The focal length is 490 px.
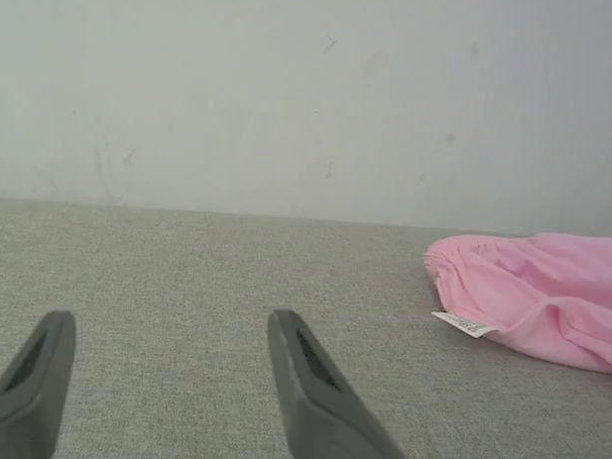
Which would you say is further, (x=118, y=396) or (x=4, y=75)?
(x=4, y=75)

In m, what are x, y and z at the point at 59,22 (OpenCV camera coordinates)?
(-0.248, -0.214, 0.475)

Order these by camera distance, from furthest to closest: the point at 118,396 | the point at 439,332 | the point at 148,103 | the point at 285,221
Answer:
the point at 148,103 → the point at 285,221 → the point at 439,332 → the point at 118,396

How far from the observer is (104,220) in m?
0.39

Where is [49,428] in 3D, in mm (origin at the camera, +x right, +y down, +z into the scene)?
(-45, 35, 75)

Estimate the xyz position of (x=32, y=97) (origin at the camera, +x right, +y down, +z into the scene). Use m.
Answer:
(-0.298, -0.149, 0.502)

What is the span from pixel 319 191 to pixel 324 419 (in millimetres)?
542

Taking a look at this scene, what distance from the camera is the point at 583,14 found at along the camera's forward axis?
1.880 feet

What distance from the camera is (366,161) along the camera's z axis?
1.990 feet

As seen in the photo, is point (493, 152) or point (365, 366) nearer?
point (365, 366)

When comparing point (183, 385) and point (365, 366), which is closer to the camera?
point (183, 385)

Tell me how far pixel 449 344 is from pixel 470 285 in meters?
0.04

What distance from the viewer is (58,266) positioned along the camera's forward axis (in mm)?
298

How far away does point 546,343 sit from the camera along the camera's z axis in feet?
0.98

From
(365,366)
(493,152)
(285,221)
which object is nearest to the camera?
(365,366)

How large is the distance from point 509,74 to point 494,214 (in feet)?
0.55

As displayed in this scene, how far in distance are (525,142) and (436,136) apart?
0.337 feet

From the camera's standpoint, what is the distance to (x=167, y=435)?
0.20m

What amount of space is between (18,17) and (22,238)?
277mm

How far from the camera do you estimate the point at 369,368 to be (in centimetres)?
26.2

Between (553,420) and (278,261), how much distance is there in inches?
7.27

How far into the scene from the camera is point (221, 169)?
1.900ft

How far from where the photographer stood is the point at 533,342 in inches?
11.72
